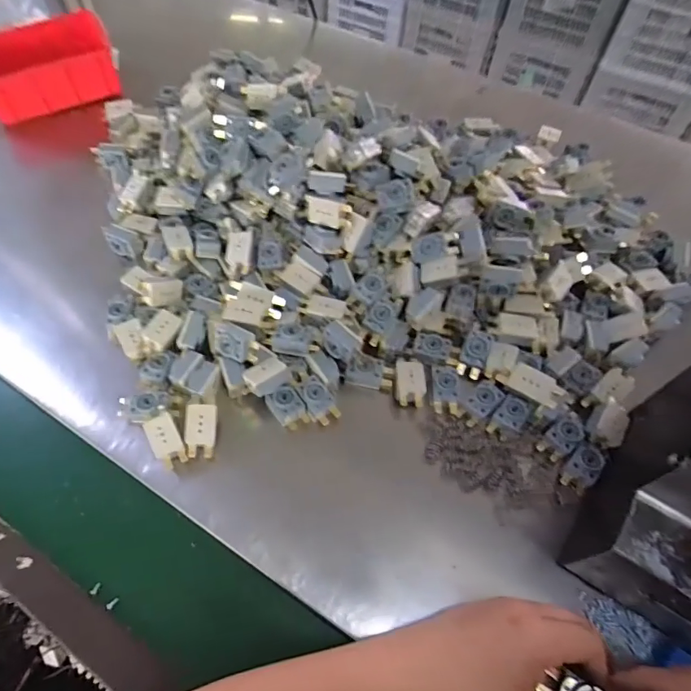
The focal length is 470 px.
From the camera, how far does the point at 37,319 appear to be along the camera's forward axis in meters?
1.00

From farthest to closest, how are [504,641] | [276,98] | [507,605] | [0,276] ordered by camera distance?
[0,276], [276,98], [507,605], [504,641]

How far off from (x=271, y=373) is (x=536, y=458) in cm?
26.6

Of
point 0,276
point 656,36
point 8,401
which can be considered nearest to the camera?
point 8,401

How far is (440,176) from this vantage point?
57.3cm

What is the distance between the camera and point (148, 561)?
391mm

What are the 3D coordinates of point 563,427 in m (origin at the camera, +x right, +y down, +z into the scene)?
(0.206, 0.083, 0.460)

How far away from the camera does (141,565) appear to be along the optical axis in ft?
1.28

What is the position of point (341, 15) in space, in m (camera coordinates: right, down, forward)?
(-0.037, -1.468, 2.322)

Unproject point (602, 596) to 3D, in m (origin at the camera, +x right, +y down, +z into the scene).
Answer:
(0.212, 0.211, 0.386)

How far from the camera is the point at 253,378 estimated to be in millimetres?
438

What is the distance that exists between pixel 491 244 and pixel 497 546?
320 millimetres

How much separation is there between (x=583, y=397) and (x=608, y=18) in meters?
1.81

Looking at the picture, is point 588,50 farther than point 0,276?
Yes

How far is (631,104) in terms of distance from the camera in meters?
1.86

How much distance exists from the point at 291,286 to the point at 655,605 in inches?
16.68

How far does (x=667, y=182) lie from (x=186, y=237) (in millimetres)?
664

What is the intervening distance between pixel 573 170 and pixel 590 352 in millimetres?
275

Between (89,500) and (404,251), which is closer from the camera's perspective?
(89,500)

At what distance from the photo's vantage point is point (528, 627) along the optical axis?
0.30 meters

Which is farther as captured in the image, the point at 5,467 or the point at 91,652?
the point at 5,467

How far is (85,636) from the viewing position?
13.71 inches

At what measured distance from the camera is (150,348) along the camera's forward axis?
0.47 meters
